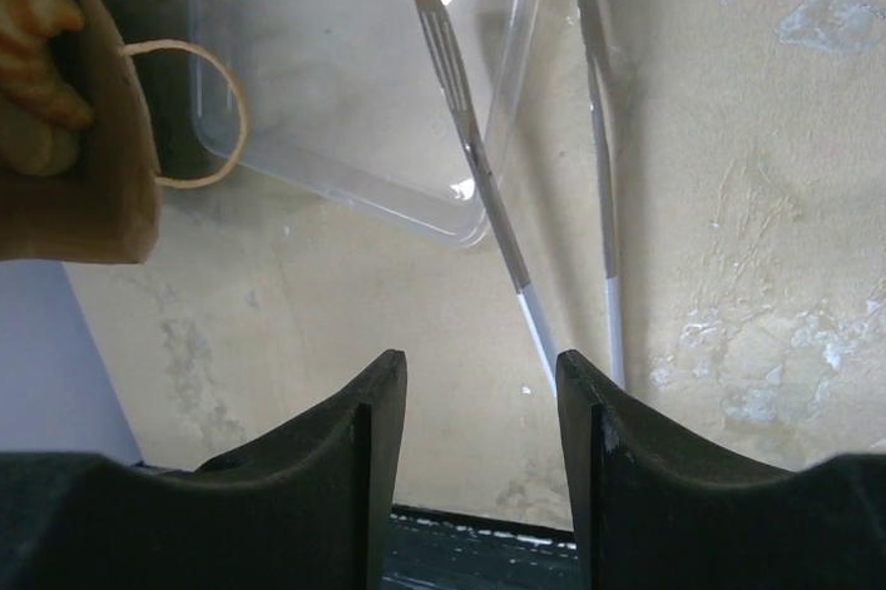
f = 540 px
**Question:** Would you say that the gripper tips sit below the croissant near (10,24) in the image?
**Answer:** Yes

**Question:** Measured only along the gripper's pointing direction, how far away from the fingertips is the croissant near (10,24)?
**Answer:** 252 mm

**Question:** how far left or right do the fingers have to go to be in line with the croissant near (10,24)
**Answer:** Left: 286 mm

